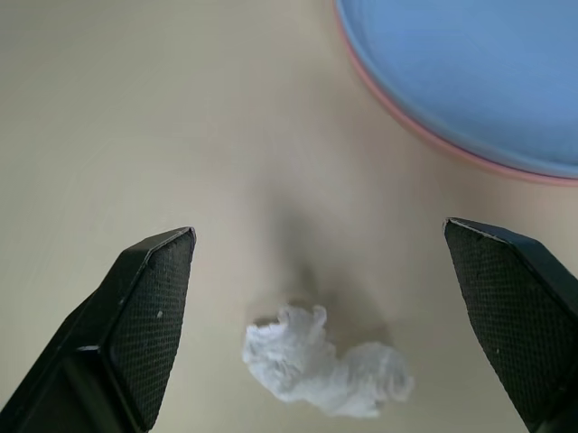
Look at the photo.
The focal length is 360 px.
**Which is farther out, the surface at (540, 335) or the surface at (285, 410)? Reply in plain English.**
The surface at (285, 410).

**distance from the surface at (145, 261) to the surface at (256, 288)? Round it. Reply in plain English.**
approx 9 centimetres

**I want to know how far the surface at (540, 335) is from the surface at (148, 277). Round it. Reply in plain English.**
It comes to 7 centimetres.

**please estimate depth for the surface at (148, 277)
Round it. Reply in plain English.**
7 centimetres from the camera.

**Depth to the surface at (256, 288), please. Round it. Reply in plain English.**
16 centimetres.

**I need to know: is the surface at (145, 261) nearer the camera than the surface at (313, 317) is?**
Yes.

